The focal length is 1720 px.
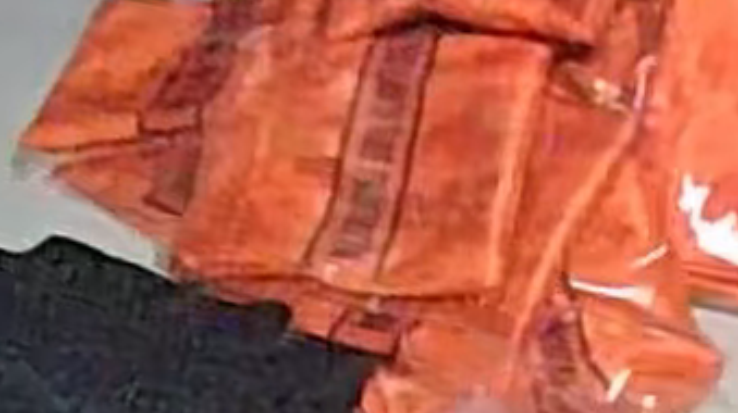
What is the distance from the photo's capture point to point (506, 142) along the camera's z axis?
24.66 inches

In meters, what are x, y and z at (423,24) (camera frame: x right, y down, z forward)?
(0.021, -0.069, 0.658)

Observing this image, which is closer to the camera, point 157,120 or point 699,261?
point 699,261

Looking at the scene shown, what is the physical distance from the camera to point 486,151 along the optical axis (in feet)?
2.069

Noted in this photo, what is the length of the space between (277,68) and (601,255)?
0.153 metres

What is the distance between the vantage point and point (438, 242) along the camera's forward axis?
60.9 cm

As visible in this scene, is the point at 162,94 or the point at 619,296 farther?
the point at 162,94

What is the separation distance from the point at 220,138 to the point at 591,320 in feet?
0.530

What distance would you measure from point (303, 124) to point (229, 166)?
3.2cm

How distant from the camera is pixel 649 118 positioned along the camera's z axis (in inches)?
24.73

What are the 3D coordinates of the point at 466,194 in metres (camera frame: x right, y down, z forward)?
(0.035, -0.004, 0.620)

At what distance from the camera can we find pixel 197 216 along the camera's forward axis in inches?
25.12

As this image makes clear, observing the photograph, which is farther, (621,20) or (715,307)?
(621,20)

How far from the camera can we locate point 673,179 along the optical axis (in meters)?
0.620

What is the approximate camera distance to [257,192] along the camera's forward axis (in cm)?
63.6

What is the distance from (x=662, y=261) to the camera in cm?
61.0

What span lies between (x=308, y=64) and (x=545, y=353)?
0.157 meters

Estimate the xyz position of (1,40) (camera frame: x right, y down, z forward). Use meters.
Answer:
(-0.167, -0.076, 0.784)

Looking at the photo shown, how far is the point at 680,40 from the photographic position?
635mm

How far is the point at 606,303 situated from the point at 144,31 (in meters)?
0.268

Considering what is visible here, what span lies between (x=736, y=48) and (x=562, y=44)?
6.3cm
